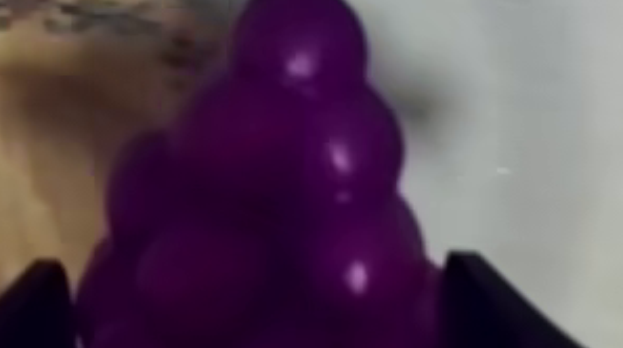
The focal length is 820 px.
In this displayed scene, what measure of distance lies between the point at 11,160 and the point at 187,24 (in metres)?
0.096

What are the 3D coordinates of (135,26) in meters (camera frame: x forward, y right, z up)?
(0.310, -0.069, 0.057)

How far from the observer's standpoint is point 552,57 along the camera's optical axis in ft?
1.046

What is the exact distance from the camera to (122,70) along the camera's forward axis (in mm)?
315

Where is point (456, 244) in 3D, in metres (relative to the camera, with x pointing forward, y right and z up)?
(0.330, 0.059, -0.029)

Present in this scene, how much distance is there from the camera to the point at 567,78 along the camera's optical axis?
320 mm

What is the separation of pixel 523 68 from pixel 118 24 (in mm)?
162

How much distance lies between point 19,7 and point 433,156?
7.01 inches

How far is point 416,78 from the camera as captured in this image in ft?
1.051

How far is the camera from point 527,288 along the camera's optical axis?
13.13 inches

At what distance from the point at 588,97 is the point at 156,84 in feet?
0.573

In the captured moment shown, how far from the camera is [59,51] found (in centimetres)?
31.5

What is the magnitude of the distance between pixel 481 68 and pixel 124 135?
0.145 m

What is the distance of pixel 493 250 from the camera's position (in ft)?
1.085

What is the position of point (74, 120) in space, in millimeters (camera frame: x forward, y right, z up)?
(321, -96, 21)

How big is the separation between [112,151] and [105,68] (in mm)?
34

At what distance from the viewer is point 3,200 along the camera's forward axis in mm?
329

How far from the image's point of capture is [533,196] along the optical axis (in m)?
0.327
